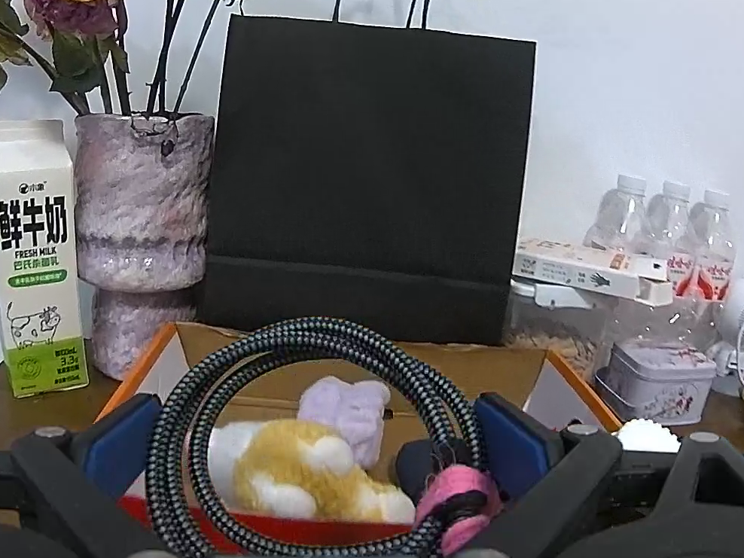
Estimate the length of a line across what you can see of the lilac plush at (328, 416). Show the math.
Real span ≈ 5.8 cm
Edge pixels: (298, 411), (382, 427)
Apparent span = √((382 − 298)² + (427 − 411)²) = 86 px
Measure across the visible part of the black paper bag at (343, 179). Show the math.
Real span ≈ 24.7 cm
Edge pixels: (212, 169), (521, 193)
Apparent span = √((521 − 212)² + (193 − 169)²) = 310 px
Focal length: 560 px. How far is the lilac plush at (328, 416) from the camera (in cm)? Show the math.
Distance = focal length × real span ÷ apparent span = 560 × 5.8 ÷ 86 = 37.8 cm
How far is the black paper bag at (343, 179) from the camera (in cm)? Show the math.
Distance = focal length × real span ÷ apparent span = 560 × 24.7 ÷ 310 = 44.6 cm
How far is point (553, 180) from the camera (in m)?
0.537
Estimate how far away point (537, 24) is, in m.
0.498
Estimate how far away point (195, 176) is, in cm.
45.5
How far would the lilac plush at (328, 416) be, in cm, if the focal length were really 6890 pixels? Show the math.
Distance = focal length × real span ÷ apparent span = 6890 × 5.8 ÷ 86 = 464.7 cm
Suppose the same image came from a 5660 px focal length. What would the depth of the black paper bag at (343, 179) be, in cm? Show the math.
Distance = focal length × real span ÷ apparent span = 5660 × 24.7 ÷ 310 = 451.0 cm
